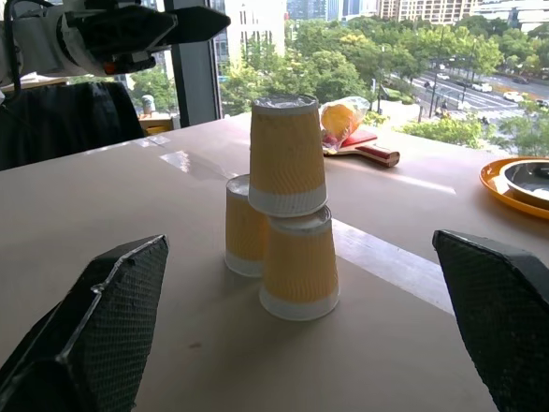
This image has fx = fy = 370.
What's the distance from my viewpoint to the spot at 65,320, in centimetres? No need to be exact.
6 cm.
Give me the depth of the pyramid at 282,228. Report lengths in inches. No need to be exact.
11 in.
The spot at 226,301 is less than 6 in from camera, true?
No.
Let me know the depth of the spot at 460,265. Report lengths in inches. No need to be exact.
4 in.
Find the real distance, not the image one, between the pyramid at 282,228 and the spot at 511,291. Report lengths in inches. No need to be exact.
8 in.
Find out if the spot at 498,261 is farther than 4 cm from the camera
Yes.
